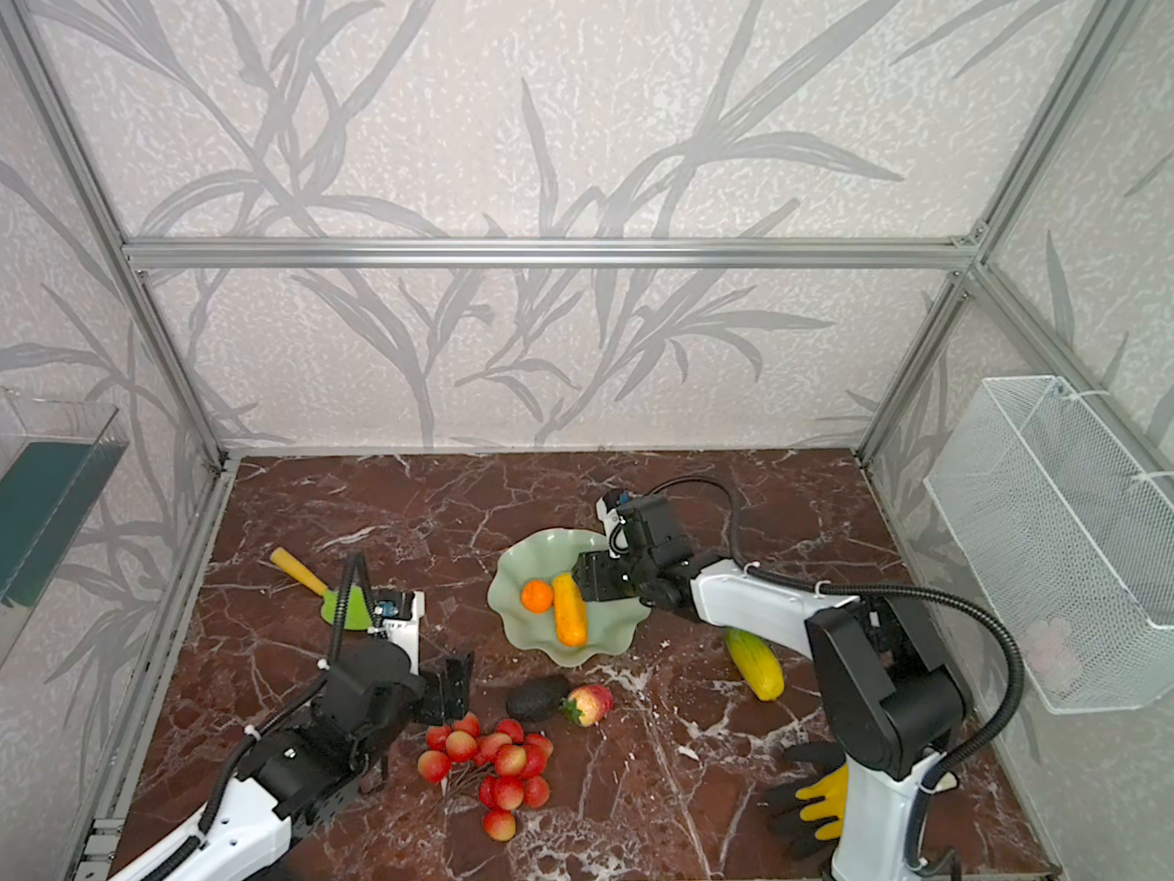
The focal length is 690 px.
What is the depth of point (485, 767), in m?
0.838
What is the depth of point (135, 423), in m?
1.038
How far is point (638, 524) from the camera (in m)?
0.807
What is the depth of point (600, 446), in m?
1.275
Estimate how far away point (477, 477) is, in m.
1.208
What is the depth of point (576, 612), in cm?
98.1
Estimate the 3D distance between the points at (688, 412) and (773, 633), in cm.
66.2
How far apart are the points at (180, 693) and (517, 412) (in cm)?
69.1
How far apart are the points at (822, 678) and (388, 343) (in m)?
0.818
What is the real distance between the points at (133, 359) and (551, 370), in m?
0.645
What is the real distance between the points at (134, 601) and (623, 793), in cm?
76.0
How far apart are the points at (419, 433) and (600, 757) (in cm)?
65.5
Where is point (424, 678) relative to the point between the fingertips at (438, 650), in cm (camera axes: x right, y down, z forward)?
-0.3, 0.7, -10.9
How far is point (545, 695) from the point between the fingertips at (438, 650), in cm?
17.3
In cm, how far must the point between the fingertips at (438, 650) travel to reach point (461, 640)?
18.5
